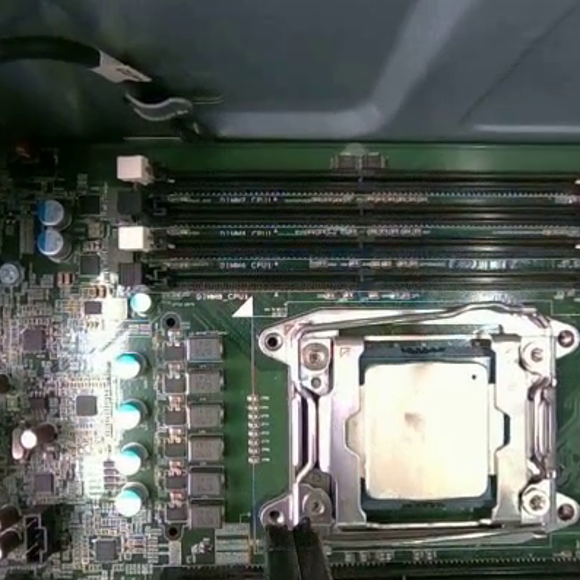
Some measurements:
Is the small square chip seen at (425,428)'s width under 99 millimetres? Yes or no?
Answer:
Yes.
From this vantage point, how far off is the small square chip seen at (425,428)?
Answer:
177 millimetres.
